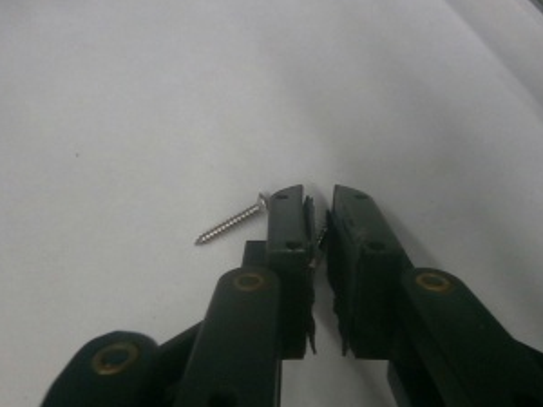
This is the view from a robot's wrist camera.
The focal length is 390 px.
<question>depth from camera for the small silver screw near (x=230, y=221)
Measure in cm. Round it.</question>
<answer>~12 cm.</answer>
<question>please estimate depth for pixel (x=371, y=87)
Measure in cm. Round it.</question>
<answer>~12 cm.</answer>
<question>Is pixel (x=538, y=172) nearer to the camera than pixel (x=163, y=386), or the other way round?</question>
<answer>Pixel (x=163, y=386).</answer>
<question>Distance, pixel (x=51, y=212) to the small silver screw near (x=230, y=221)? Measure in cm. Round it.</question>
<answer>~6 cm.</answer>
